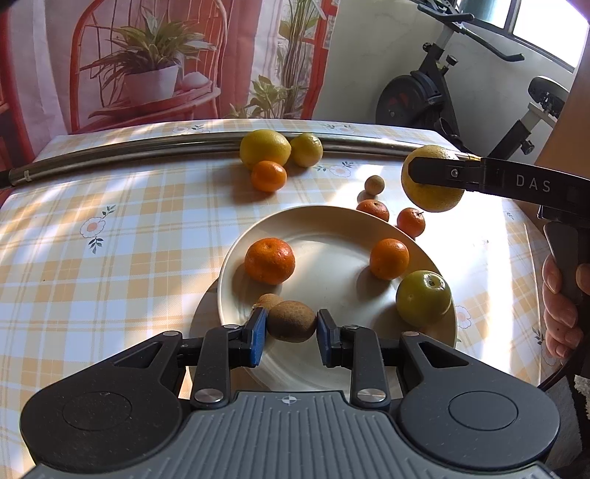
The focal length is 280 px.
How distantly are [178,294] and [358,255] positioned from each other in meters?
0.169

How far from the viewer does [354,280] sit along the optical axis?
0.793 feet

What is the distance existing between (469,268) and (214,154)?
36.5cm

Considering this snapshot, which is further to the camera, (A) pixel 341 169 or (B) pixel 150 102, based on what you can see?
(B) pixel 150 102

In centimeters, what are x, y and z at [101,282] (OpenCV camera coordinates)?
(-16.5, 2.9, 20.1)

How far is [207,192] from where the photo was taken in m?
0.299

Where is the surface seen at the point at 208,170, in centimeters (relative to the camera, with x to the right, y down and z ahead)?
(-10.3, -10.0, 32.9)

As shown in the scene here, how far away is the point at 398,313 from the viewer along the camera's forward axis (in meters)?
0.223

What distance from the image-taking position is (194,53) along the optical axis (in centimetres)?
53.2

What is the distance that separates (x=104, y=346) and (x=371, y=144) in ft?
1.423

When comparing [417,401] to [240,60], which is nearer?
[417,401]

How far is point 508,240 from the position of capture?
338 millimetres

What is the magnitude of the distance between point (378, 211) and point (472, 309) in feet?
0.490

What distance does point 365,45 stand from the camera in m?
1.144

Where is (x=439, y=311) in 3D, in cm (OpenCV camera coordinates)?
(11.8, 4.9, 19.0)

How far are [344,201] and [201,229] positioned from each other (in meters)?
0.170

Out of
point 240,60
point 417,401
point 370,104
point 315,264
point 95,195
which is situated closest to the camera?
point 417,401

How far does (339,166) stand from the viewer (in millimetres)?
382

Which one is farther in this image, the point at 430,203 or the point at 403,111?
the point at 403,111

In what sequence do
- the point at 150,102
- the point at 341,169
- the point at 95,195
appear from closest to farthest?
the point at 95,195, the point at 341,169, the point at 150,102

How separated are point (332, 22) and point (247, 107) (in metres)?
0.492

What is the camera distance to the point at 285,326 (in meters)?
0.140

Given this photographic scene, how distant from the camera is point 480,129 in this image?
101.4 cm
